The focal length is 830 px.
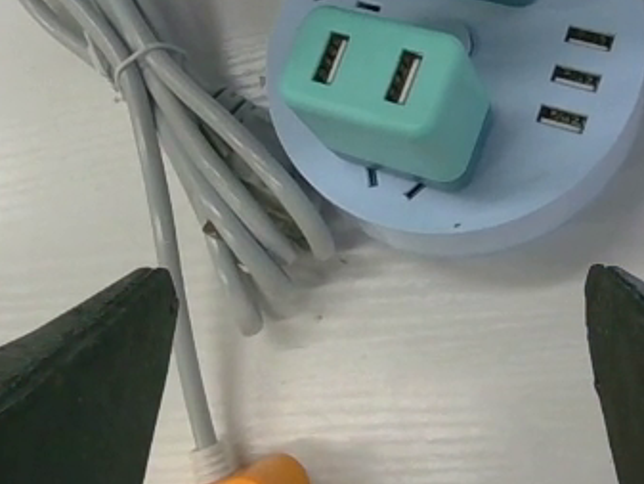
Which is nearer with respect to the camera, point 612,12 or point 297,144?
point 612,12

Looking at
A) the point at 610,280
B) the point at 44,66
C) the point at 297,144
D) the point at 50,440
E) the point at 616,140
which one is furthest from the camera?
the point at 44,66

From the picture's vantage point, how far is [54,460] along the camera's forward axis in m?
0.100

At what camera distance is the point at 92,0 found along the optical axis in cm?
27.7

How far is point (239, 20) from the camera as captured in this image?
0.295 m

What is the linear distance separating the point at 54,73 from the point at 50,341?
233mm

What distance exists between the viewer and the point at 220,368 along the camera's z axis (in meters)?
0.292

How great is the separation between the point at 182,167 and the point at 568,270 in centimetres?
12.4

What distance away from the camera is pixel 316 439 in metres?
0.281

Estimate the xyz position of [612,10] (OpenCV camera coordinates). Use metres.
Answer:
(0.076, -0.061, 0.208)

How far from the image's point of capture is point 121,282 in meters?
0.136

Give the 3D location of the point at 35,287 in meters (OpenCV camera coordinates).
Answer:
(-0.106, 0.016, 0.317)

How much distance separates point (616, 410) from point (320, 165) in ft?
0.385

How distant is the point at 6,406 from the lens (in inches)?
3.53

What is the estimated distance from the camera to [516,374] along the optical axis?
26.1cm

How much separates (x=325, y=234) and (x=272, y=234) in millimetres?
16

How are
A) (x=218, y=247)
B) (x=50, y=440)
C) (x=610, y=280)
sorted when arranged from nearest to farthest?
(x=50, y=440) → (x=610, y=280) → (x=218, y=247)

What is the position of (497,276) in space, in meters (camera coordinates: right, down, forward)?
(0.057, 0.011, 0.263)

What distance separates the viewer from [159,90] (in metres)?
0.264

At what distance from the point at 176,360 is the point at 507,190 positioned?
127 mm

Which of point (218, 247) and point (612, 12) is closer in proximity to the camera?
point (612, 12)

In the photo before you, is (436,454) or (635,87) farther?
(436,454)

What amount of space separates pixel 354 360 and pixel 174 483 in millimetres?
78
